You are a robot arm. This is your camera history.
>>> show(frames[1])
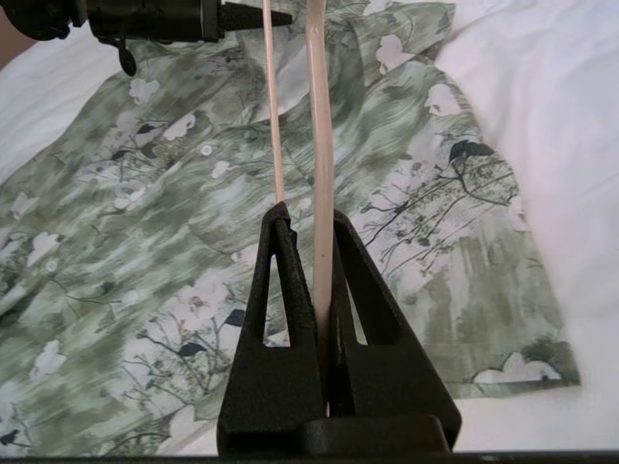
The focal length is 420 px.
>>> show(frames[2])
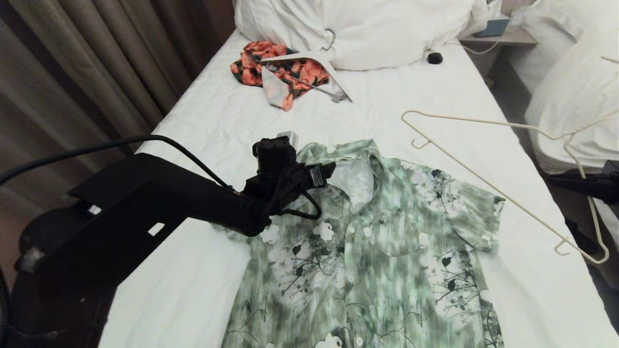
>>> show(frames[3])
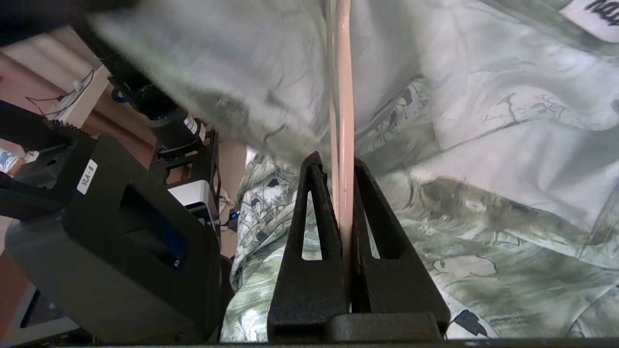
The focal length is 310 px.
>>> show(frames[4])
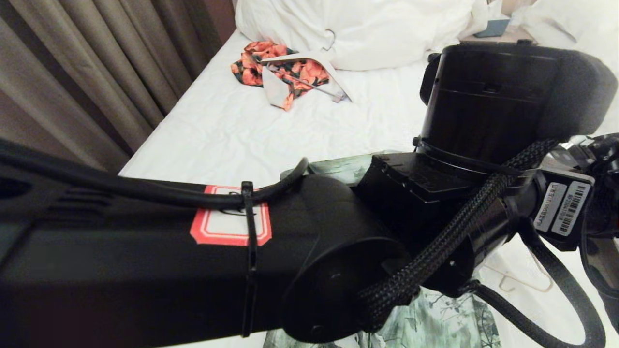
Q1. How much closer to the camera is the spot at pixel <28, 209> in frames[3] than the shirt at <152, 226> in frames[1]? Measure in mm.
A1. 139mm

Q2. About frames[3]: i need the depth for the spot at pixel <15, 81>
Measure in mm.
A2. 1247mm

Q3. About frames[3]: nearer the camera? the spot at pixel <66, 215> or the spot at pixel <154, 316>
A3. the spot at pixel <66, 215>

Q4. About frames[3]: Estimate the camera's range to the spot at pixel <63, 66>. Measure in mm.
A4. 1346mm

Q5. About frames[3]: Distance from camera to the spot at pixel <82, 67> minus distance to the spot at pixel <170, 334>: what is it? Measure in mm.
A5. 983mm

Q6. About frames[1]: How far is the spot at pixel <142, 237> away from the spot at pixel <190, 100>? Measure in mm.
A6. 201mm

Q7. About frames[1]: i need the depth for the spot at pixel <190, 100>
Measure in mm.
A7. 503mm

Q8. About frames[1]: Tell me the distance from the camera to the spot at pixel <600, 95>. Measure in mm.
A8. 318mm

